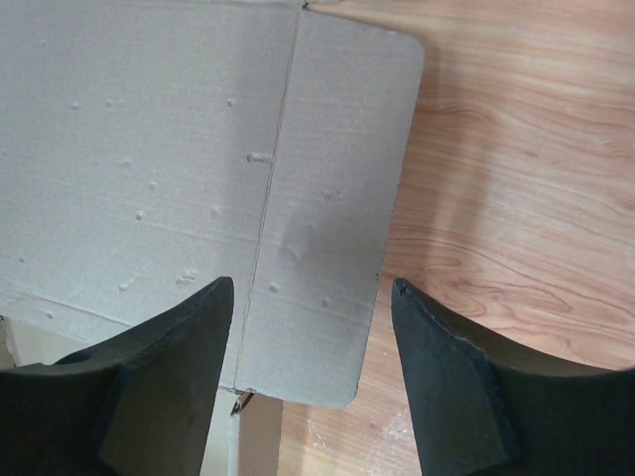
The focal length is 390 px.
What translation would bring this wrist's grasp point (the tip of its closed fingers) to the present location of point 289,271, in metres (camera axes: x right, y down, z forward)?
(-0.005, -0.004, 0.019)

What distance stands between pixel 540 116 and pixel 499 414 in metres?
0.138

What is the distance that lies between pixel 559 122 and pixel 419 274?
0.091m

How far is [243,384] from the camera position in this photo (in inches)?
7.03

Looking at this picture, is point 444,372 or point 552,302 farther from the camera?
point 552,302

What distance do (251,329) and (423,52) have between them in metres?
0.138

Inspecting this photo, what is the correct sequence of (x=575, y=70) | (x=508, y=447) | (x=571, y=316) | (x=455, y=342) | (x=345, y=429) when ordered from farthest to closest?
(x=345, y=429), (x=571, y=316), (x=575, y=70), (x=455, y=342), (x=508, y=447)

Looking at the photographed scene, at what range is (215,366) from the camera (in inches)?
5.00

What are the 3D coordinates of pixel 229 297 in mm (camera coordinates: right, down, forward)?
(-32, 24, 147)

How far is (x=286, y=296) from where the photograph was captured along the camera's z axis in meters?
0.169

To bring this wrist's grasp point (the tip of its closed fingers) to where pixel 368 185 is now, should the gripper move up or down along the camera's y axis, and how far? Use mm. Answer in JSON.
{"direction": "up", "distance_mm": 40}

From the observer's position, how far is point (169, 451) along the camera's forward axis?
0.087 m

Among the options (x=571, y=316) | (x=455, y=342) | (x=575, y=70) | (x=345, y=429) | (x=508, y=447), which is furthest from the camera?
(x=345, y=429)

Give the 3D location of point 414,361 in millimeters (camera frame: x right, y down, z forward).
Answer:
(31, 39, 119)

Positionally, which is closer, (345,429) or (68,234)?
(68,234)

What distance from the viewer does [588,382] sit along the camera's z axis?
4.4 centimetres

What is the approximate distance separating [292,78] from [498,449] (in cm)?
15.1

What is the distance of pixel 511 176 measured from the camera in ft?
0.557

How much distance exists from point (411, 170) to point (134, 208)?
0.135 m

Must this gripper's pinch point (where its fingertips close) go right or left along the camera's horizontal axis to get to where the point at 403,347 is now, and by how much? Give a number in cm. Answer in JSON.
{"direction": "right", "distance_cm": 3.7}

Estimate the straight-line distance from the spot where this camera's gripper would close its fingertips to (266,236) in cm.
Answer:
3.3

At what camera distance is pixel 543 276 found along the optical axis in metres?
0.181

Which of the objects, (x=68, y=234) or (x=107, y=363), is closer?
(x=107, y=363)

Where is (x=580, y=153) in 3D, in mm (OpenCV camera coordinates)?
(111, -34, 159)

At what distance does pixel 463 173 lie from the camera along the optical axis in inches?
6.92

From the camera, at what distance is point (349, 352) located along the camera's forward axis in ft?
0.531

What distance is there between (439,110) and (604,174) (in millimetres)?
73
